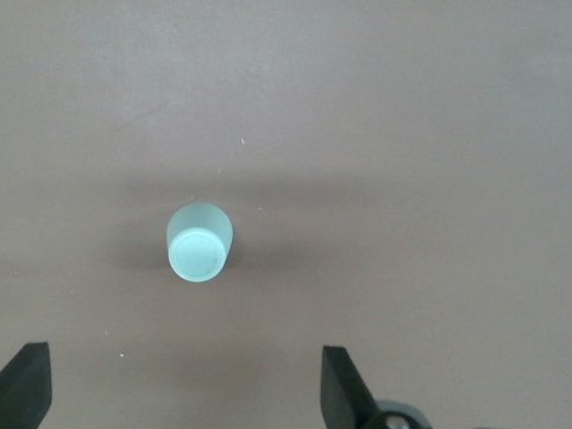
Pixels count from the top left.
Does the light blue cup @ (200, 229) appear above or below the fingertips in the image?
In the image, the light blue cup @ (200, 229) is above the fingertips.

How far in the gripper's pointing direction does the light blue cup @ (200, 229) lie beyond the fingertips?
Still 11.2 inches.

